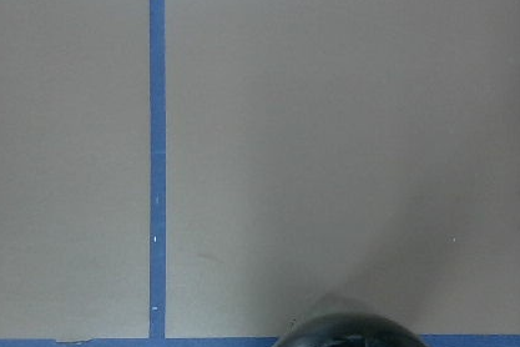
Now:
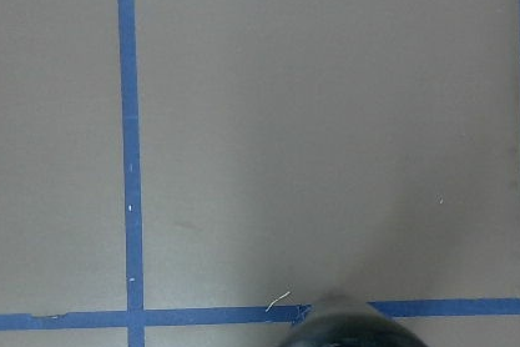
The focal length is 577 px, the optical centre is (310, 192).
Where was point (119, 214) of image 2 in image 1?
[144, 244]
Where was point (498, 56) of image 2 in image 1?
[510, 102]
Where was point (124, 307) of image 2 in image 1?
[146, 335]
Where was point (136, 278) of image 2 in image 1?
[159, 307]
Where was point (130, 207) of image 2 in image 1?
[155, 238]
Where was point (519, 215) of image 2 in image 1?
out of view
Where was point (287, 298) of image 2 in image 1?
hidden
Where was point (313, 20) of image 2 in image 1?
[335, 64]
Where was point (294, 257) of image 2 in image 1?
[312, 290]
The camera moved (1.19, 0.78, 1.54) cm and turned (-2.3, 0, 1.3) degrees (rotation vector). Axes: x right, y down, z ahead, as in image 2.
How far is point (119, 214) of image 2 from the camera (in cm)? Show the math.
Match in image 1: (144, 244)
Lens distortion: small
Corrected for the turn = (144, 244) rotated by (2.3, 0, -1.3) degrees = (145, 224)
Parallax in x = 145 - 119 = 26 px
Pixels from centre = 145 - 310 = -165 px
Depth = (focal length · move right - pixels from centre · move ahead) / parallax = (577 · 1.19 - (-165) · 1.54) / 26 = (686.63 - (-254.1)) / 26 = 940.73 / 26 = 36.2 cm
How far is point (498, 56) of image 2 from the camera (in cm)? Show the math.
Match in image 1: (510, 102)
Lens distortion: small
Corrected for the turn = (510, 102) rotated by (2.3, 0, -1.3) degrees = (509, 74)
Parallax in y = 74 - 56 = 18 px
Pixels from centre = 74 - 192 = -118 px
Depth = (focal length · move down - pixels from centre · move ahead) / parallax = (577 · 0.78 - (-118) · 1.54) / 18 = (450.06 - (-181.72)) / 18 = 631.78 / 18 = 35.1 cm
